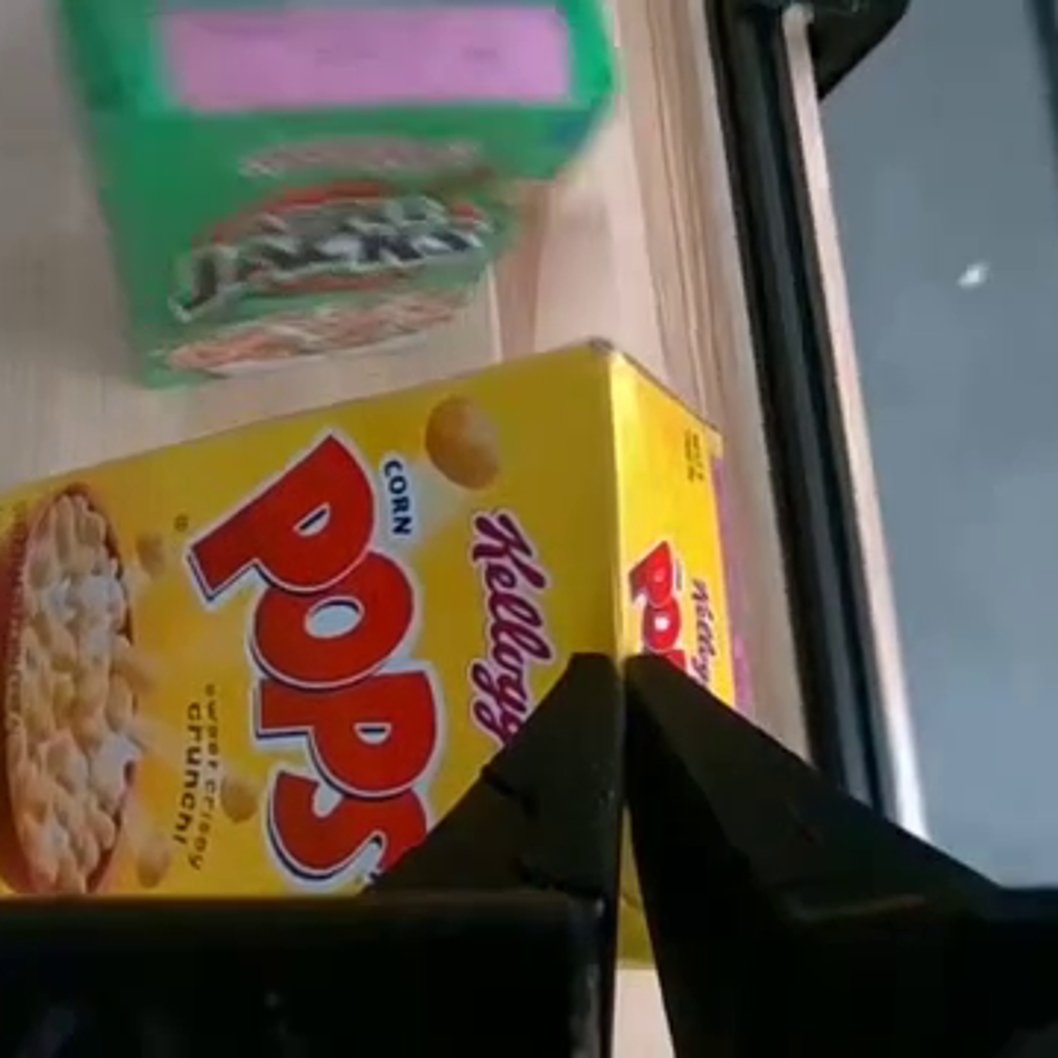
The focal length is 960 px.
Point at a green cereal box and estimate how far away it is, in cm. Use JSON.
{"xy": [321, 130], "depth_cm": 13.4}
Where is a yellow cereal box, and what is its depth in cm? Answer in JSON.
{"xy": [295, 601], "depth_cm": 13.2}
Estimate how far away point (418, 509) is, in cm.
12.3
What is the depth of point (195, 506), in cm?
14.4
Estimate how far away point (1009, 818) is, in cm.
143.0
